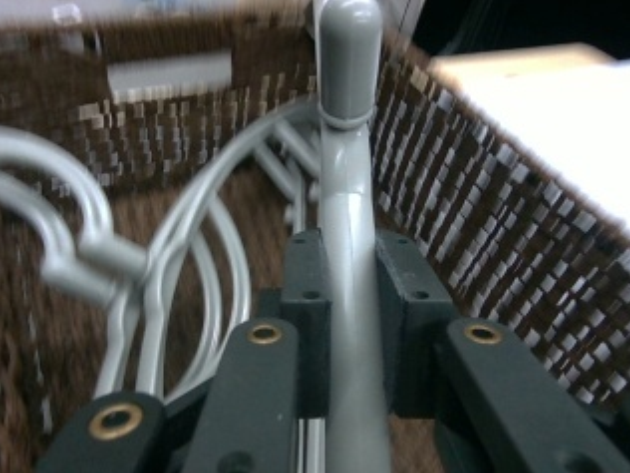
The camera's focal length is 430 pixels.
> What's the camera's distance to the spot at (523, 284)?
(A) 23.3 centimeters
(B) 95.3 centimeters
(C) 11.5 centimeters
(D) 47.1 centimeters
A
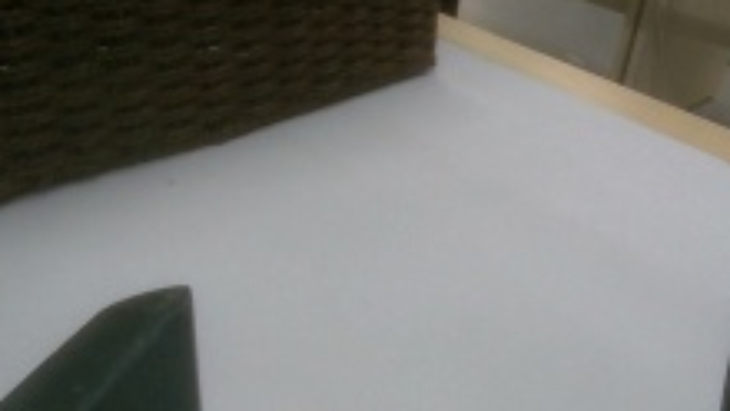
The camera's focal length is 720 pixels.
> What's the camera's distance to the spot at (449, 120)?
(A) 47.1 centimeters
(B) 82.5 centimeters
A
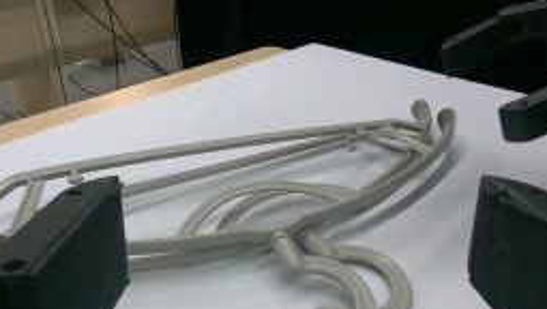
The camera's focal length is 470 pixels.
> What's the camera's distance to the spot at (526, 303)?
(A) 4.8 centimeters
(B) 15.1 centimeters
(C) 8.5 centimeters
C
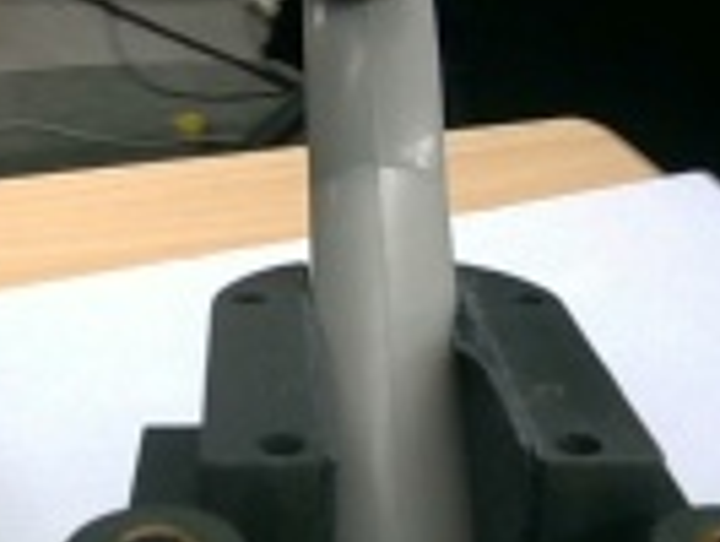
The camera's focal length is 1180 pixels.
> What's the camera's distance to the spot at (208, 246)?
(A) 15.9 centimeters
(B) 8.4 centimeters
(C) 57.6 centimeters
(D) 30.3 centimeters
C
